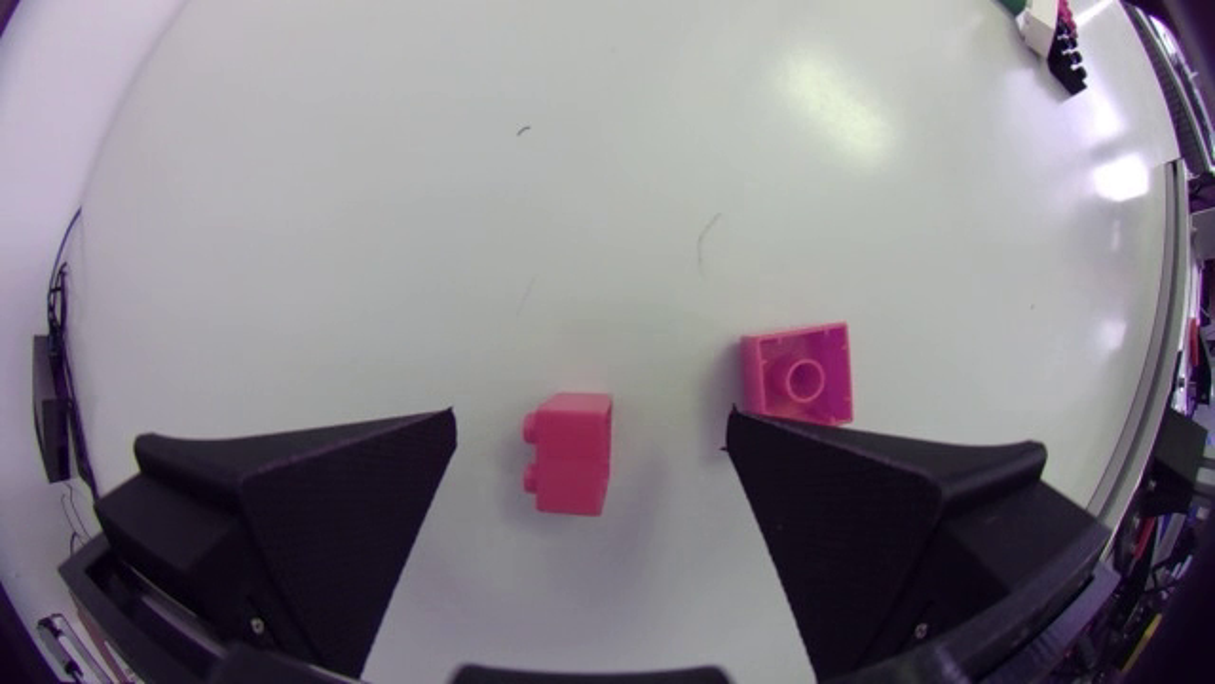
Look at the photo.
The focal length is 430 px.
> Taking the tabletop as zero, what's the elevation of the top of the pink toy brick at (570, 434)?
approx. 0.031 meters
